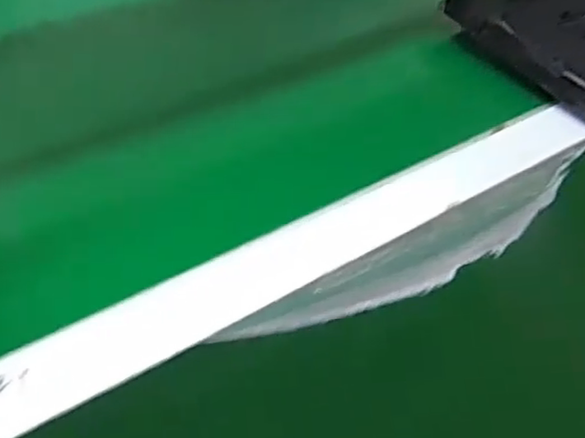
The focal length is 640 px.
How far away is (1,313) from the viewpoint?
58.8cm

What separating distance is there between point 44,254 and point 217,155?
0.195m

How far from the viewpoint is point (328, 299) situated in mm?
384

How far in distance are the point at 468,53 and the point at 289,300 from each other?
0.313 metres

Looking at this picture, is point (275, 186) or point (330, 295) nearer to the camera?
point (330, 295)

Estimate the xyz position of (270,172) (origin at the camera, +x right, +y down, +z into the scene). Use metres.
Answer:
(-0.026, -0.043, 0.622)

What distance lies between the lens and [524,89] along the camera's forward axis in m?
0.565

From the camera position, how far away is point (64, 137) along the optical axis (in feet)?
1.950

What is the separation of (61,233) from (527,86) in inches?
17.08

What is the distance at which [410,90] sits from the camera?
592 millimetres

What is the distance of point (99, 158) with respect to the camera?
611mm

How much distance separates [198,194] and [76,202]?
0.119 metres

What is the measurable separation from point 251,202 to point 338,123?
10.9 cm

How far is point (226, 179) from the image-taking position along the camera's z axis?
624mm

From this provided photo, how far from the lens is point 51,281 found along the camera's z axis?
1.996ft

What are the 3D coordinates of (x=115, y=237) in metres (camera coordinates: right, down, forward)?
(-0.179, 0.019, 0.624)

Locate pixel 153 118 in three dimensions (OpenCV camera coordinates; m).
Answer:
(-0.136, -0.094, 0.610)

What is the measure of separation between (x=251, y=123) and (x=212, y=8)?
0.379ft

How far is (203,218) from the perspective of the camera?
63.5cm

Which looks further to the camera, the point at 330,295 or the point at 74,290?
the point at 74,290
